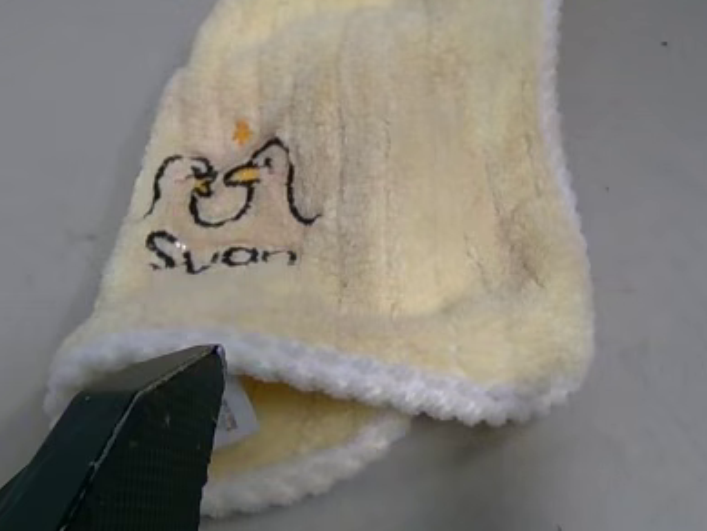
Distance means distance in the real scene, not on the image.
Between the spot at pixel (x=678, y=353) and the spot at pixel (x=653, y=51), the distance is 0.105 m.
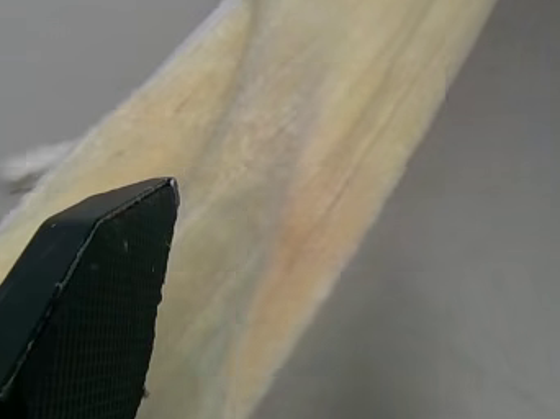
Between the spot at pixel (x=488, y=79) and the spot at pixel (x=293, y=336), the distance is 0.129 m.
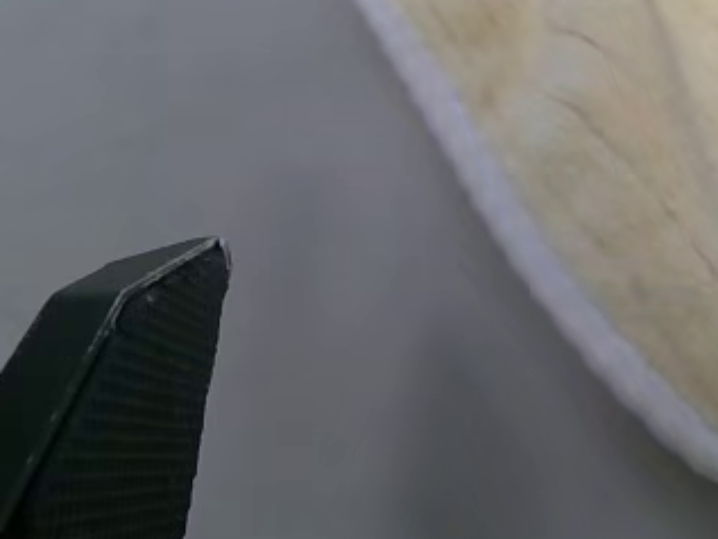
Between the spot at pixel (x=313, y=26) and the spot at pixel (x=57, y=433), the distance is 0.141 m.
